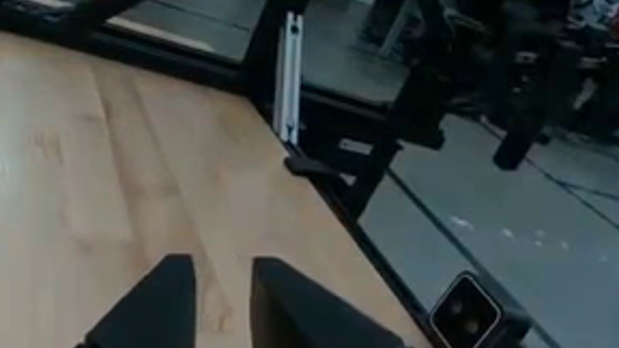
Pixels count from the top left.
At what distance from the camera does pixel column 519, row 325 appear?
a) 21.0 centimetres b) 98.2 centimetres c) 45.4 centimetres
c)
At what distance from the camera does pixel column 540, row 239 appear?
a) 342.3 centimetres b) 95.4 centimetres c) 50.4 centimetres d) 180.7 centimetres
a)
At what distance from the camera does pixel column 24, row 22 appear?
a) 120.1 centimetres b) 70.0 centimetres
b)
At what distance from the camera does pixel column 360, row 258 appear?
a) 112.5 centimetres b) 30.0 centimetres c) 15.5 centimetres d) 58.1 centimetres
d)
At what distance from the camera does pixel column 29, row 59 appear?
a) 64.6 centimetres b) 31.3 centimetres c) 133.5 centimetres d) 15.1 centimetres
a)
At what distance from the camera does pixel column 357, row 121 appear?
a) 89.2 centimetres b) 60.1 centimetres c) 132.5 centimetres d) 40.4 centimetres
a)
